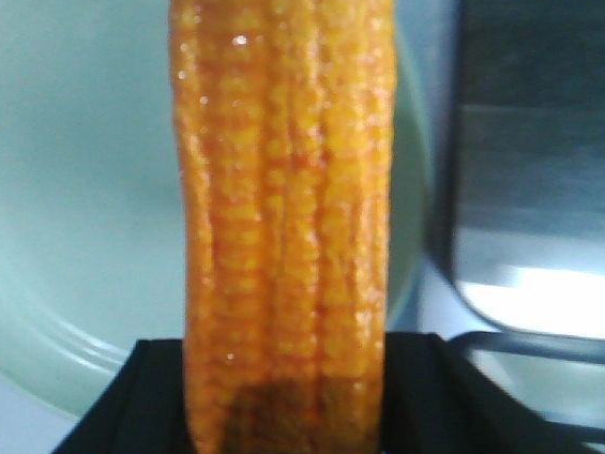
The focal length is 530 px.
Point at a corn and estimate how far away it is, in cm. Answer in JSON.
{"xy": [284, 72], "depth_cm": 7.8}
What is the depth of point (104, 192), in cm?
20.1
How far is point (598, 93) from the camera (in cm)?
13.7
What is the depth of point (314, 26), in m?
0.08
